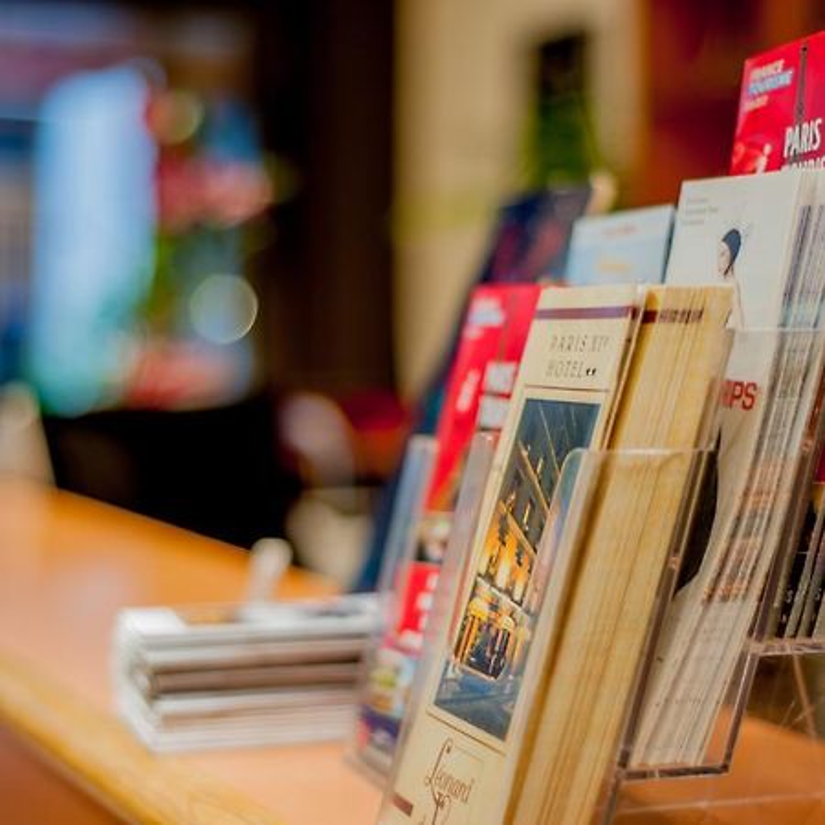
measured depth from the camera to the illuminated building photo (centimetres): 88.0
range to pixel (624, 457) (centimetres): 84.9
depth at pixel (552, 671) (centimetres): 85.0
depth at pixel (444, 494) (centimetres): 106.2
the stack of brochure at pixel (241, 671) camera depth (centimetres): 111.6
